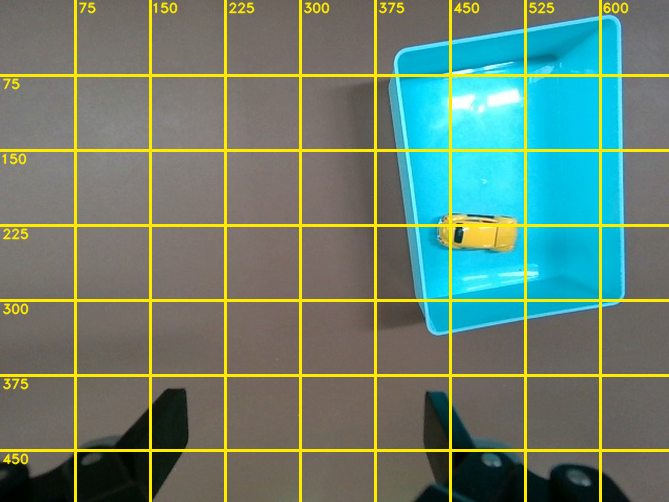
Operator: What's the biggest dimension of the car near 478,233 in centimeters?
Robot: 10.6 centimeters
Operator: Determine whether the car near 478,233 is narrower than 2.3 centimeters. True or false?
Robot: False
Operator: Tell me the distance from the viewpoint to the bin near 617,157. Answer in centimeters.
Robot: 45.8 centimeters
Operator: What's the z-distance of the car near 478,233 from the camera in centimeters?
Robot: 53.5 centimeters
